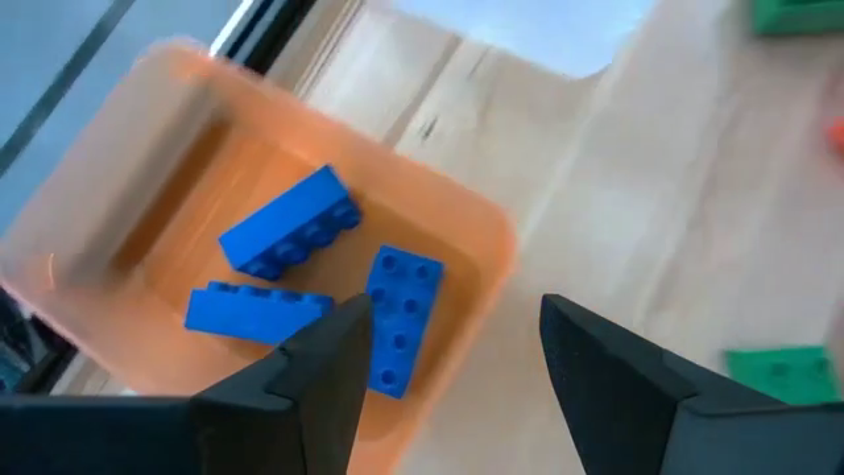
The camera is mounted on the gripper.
### If someone blew on the small green studded plastic brick near (789, 374) from the side facing away from the middle of the photo, which way would it drift in the image, right or left?
Left

### For the orange bin near (198, 143) to come early in a sideways sweep across the picture, which side should the sweep start on, right or left?
Left

### Would a robot that believes the small green studded plastic brick near (789, 374) is further left than the blue block near (244, 312) in this view be mistaken?
Yes

### If the arm jogs its gripper a bit to the left in the camera image, does that move it away from or toward the blue studded plastic brick near (294, 226)?
Toward

### Cutting away the image from the top down, is the small green studded plastic brick near (789, 374) gone before the blue studded plastic brick near (294, 226)?
No

